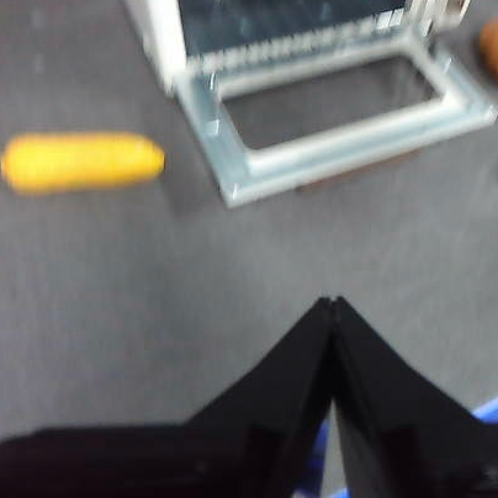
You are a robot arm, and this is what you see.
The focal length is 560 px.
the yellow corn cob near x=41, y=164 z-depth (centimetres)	49.0
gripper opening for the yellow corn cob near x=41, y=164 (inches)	1.9
